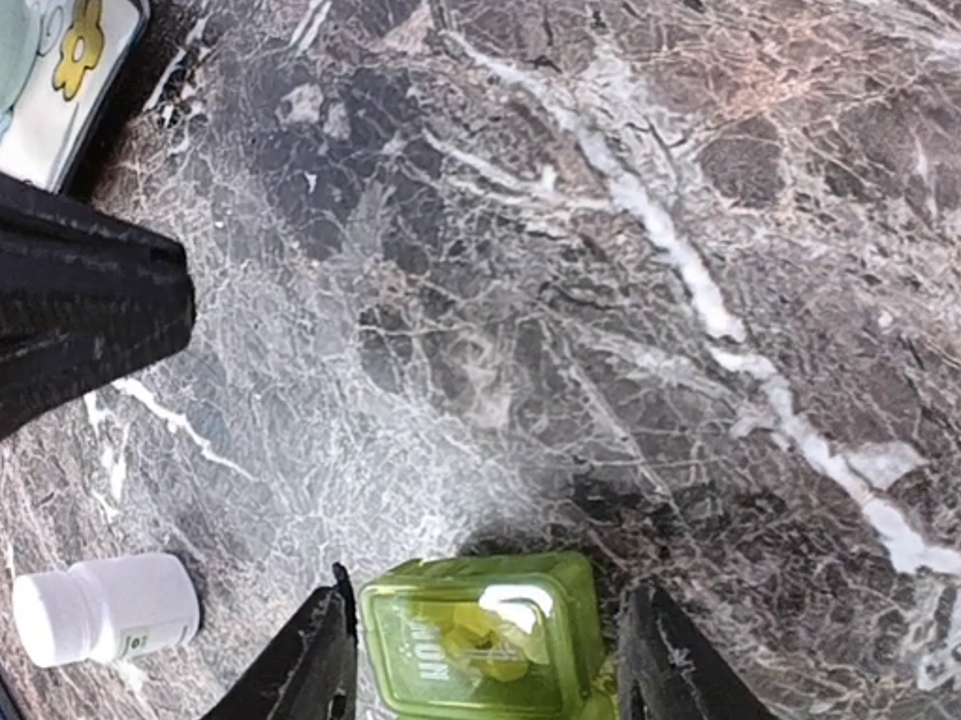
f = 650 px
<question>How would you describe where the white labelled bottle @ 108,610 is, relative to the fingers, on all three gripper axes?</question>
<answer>Left 9.9 centimeters, then down 4.7 centimeters, then forward 2.4 centimeters.</answer>
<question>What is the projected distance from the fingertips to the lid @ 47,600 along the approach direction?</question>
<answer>Approximately 1.6 centimeters.</answer>
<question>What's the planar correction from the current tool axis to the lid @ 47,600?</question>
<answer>Left 11.1 centimeters, then down 3.7 centimeters.</answer>
